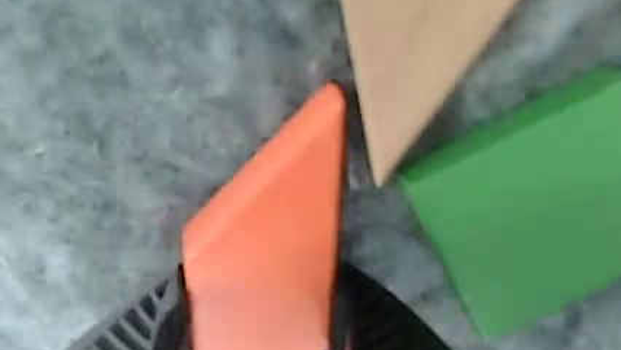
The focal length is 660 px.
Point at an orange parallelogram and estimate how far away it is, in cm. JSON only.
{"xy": [261, 273], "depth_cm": 10.7}
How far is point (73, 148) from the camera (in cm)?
10.5
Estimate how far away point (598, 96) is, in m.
0.096
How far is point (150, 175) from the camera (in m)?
0.109
